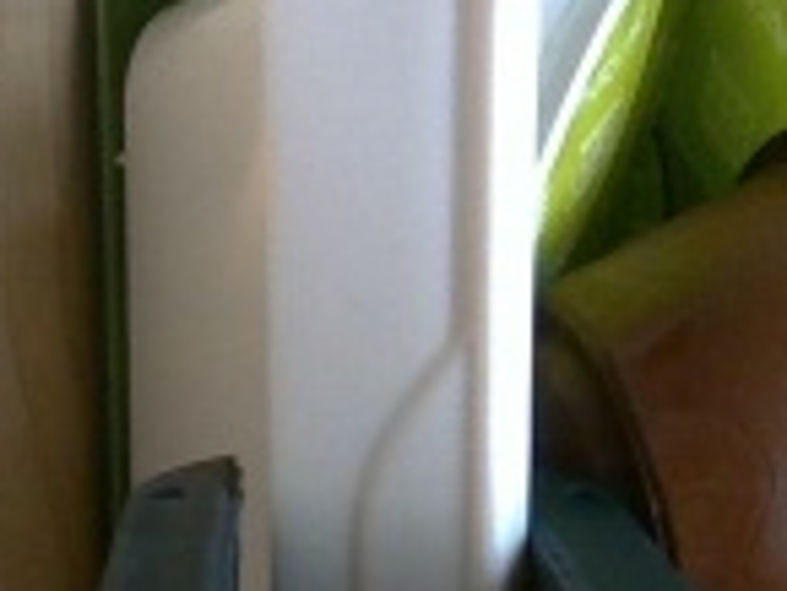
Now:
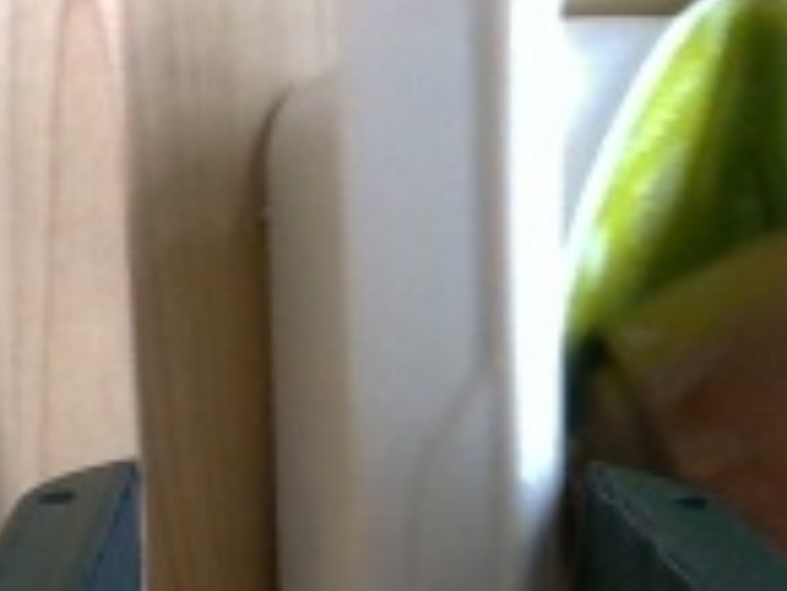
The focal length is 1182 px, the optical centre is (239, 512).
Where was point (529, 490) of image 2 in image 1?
moved
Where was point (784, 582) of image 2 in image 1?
on the gripper
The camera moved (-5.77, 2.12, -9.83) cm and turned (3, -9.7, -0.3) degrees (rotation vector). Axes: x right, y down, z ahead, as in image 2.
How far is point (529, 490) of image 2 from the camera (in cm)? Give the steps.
Same point in image 1: it moved, so can't triangulate
Estimated depth ≈ 9.2 cm
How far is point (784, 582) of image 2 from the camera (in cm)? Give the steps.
Same point in image 1: it moves with the camera, so can't triangulate
Estimated depth ≈ 7.8 cm
